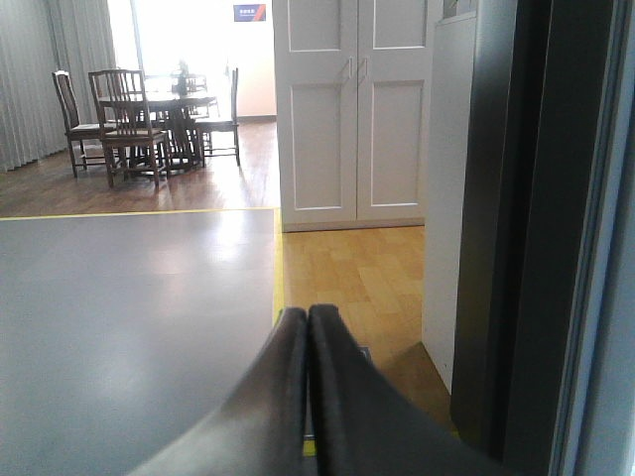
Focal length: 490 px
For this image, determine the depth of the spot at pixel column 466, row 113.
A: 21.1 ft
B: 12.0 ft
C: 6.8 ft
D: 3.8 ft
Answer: D
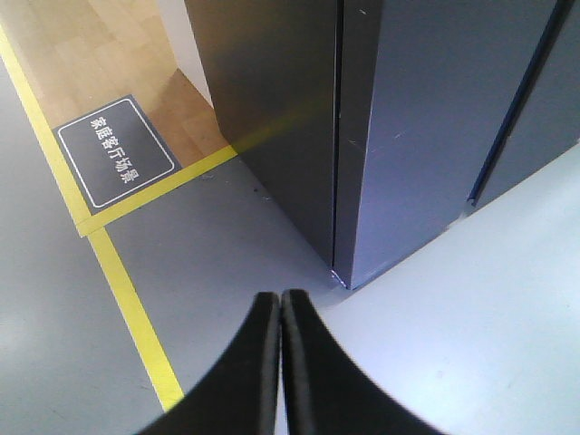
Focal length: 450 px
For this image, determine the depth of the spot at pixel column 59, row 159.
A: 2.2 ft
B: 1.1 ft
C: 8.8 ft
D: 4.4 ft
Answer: D
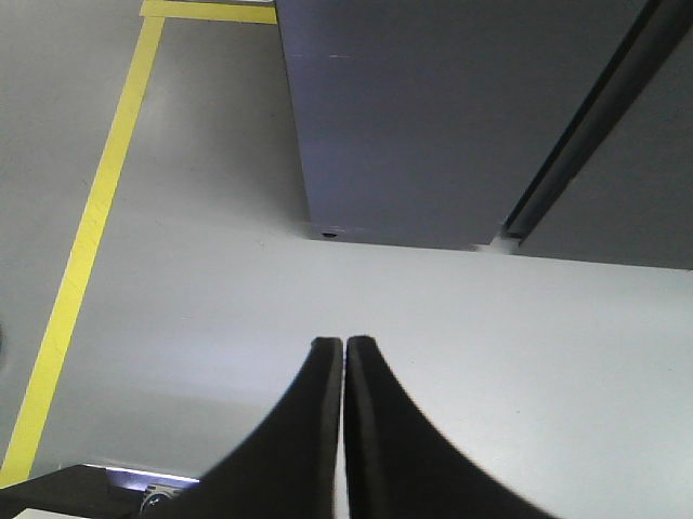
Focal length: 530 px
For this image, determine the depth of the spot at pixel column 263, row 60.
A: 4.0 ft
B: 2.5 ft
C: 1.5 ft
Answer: A
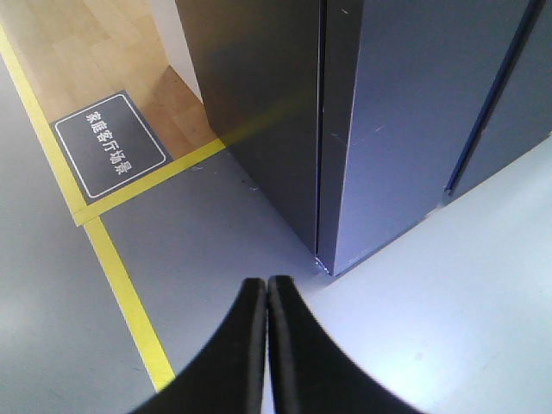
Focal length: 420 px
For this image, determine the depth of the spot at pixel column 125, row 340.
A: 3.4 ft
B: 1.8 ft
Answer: A
